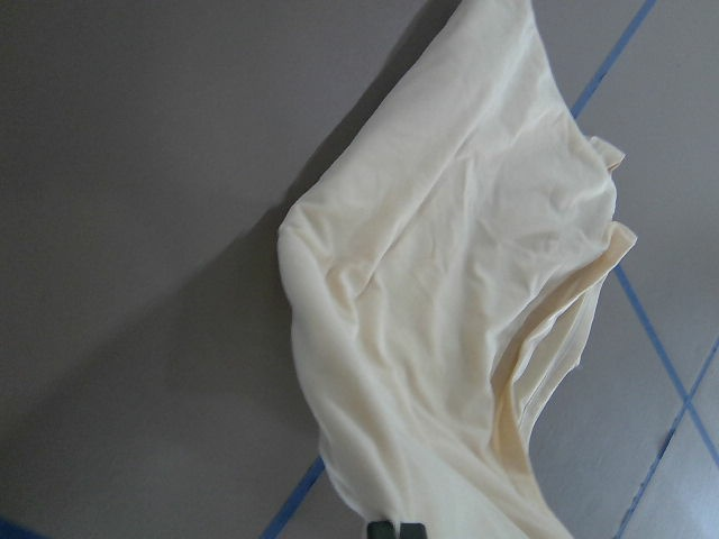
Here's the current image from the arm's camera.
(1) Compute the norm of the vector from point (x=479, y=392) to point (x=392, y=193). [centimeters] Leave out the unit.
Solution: 16.2
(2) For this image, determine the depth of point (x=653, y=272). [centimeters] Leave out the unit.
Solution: 52.4
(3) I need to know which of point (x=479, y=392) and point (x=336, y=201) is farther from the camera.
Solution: point (x=479, y=392)
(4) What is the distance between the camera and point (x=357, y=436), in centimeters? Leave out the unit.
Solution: 20.7
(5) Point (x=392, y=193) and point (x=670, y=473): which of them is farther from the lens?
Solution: point (x=670, y=473)
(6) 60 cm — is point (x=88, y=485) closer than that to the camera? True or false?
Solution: true
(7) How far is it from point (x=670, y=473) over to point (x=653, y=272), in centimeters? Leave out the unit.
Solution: 26.0
